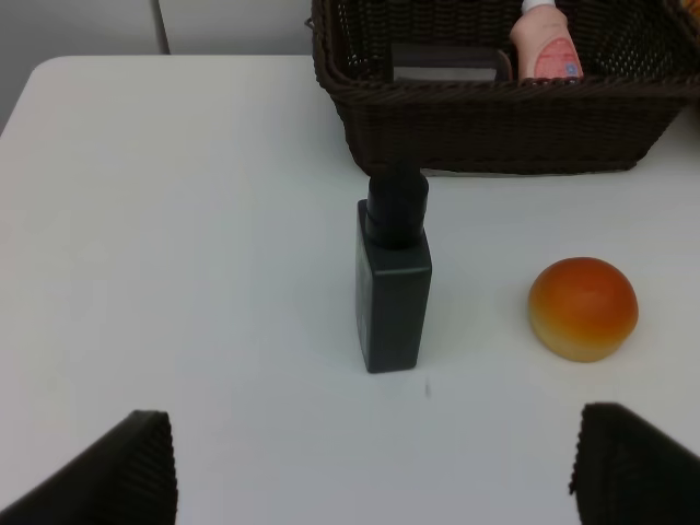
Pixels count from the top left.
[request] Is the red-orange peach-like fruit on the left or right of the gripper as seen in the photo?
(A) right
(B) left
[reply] (A)
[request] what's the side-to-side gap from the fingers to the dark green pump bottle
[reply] 0.8 in to the right
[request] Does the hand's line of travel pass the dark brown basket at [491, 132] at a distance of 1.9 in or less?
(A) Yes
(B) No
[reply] (B)
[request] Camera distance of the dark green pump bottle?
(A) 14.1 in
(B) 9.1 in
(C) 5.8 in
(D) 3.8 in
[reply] (A)
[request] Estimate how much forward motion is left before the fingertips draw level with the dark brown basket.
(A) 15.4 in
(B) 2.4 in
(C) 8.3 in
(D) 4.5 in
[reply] (A)
